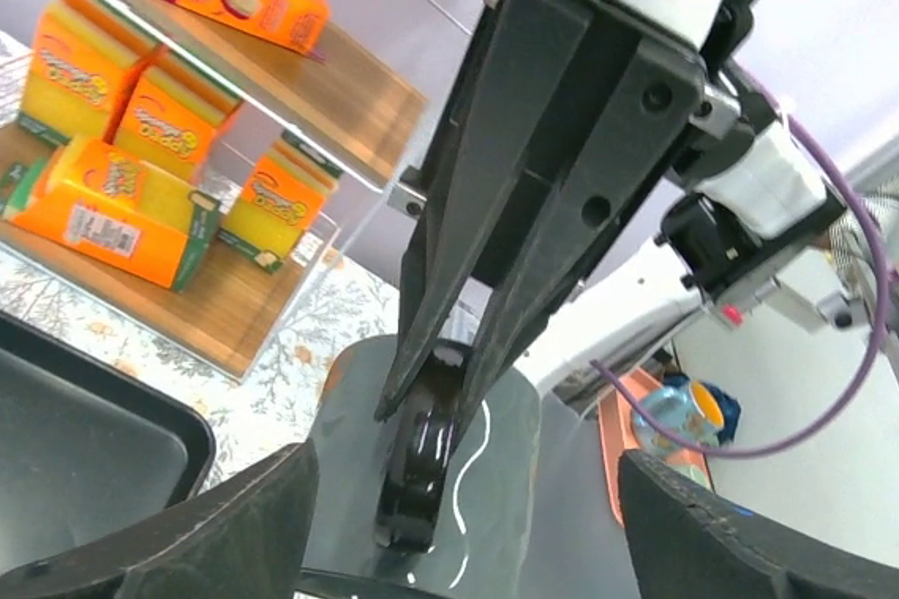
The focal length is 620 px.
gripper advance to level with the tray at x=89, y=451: 16.8 centimeters
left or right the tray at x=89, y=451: left
